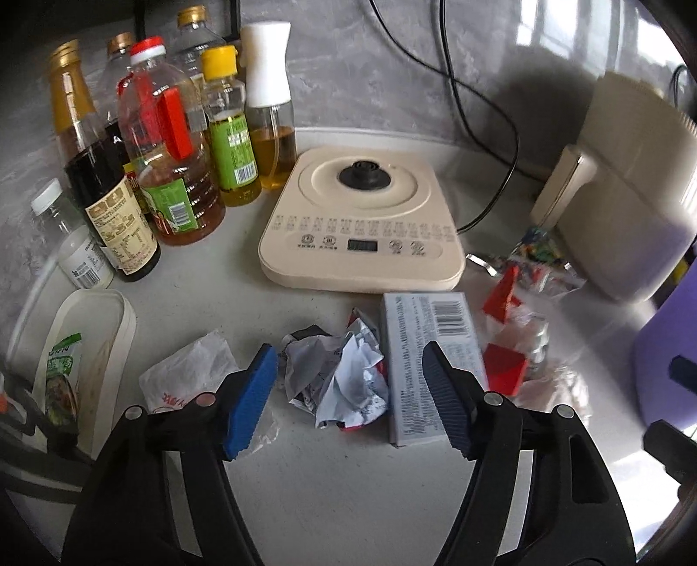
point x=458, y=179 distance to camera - 35.1 cm
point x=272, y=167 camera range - 29.6 cm
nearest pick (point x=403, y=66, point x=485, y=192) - point x=403, y=66
